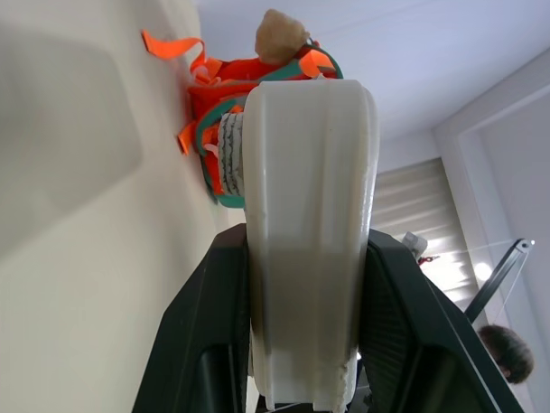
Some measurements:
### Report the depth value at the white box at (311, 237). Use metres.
0.075 metres.

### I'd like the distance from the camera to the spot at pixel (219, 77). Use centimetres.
39.3 centimetres.

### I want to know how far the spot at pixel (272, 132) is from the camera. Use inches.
2.9 inches.

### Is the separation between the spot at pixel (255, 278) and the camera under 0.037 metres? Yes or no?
No.

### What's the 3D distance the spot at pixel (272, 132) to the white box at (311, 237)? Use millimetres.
23 millimetres.

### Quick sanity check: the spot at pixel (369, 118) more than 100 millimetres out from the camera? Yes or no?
No.

